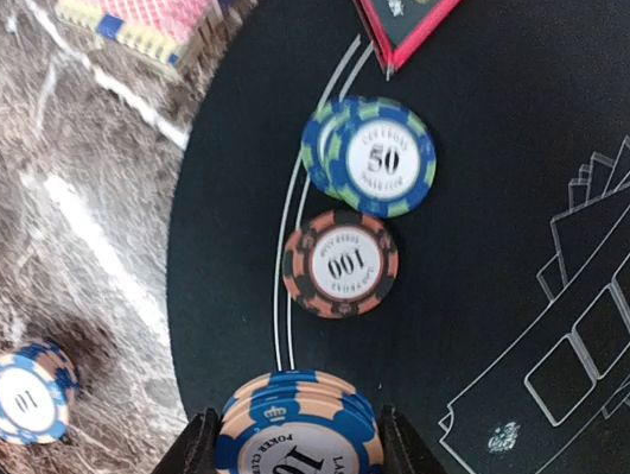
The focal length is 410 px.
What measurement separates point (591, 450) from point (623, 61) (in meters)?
0.22

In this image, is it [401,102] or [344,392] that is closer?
[344,392]

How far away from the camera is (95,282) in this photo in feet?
0.51

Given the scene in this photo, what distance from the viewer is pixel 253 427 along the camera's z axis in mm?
80

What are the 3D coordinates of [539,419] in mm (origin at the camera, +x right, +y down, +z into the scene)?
(119, 96, 178)

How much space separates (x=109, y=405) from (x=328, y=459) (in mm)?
130

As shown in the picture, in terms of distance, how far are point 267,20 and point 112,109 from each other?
2.94 inches

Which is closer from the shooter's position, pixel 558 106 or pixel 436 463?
pixel 436 463

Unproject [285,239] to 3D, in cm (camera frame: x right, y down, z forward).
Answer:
(-1.2, 0.1, 15.9)

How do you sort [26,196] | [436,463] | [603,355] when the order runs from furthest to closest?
[603,355] → [26,196] → [436,463]

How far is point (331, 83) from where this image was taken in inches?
6.06

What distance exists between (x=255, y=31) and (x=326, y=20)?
0.098 feet

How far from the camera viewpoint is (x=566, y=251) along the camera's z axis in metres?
0.17

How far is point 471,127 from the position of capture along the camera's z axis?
160 millimetres

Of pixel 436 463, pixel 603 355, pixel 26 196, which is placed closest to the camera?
pixel 436 463

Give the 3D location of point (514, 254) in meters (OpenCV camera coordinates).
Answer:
(0.089, 0.008, 0.167)

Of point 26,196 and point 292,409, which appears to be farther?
point 26,196

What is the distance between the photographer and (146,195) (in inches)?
6.09

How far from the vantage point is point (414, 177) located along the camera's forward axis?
143mm

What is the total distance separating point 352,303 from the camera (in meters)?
0.15

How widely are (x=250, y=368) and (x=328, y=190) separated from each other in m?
0.08

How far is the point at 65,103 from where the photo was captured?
148mm

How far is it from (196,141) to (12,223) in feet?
0.32
